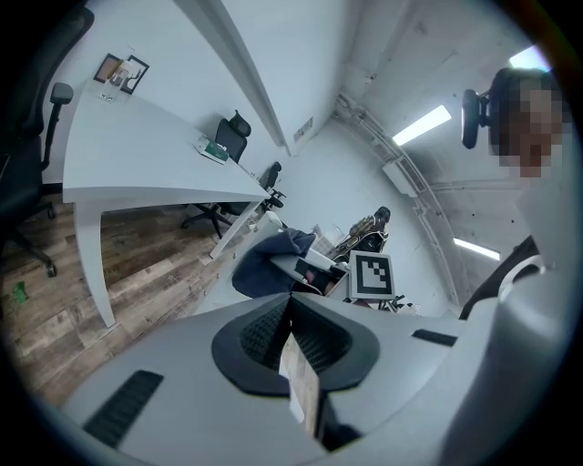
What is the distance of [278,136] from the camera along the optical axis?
2.118 m

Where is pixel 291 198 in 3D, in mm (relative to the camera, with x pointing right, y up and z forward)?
(41, 747, 3215)

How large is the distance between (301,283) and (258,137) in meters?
2.162

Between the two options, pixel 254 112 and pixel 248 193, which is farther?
pixel 254 112

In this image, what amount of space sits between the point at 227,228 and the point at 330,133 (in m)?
3.150

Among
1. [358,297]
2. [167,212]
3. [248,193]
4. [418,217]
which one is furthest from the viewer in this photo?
[418,217]

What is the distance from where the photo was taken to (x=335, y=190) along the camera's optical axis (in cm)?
306.0

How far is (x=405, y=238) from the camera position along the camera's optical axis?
300.3 cm

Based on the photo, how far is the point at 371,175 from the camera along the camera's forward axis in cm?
287.9

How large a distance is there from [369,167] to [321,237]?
2434 mm

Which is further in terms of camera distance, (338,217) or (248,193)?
(338,217)

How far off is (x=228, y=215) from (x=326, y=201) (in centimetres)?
222.8

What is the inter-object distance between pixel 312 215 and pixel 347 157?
163.3cm

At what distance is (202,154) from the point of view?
19.60 inches

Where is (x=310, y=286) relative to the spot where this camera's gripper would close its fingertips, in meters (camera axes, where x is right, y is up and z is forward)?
(0.020, -0.024, 0.071)

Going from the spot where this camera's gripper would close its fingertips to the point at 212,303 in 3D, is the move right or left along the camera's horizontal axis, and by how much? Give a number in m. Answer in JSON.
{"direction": "left", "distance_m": 0.177}

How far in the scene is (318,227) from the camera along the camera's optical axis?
2.435 meters

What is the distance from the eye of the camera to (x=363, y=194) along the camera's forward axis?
298.6cm

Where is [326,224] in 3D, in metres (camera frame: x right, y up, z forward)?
(0.868, 0.140, 3.218)

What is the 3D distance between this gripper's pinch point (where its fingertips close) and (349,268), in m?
0.089

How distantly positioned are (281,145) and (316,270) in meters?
2.843

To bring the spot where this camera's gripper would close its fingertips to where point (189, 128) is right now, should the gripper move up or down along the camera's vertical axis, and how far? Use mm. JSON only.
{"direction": "up", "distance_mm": 735}

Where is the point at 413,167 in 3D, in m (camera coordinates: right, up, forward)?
(2.419, 1.230, 2.031)

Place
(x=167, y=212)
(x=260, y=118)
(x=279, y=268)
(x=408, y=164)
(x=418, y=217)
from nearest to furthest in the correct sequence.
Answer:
(x=279, y=268) < (x=167, y=212) < (x=260, y=118) < (x=408, y=164) < (x=418, y=217)

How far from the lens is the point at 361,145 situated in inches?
109.31

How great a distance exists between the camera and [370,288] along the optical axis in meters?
0.146

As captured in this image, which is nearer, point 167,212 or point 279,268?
point 279,268
